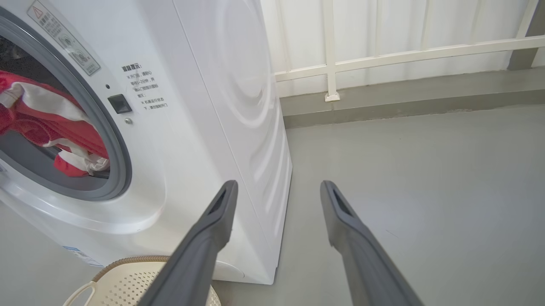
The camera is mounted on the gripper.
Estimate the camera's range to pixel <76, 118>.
about 0.300 metres
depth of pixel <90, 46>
about 0.194 metres
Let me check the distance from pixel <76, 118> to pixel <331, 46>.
about 1.024 metres
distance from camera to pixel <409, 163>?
about 0.738 metres
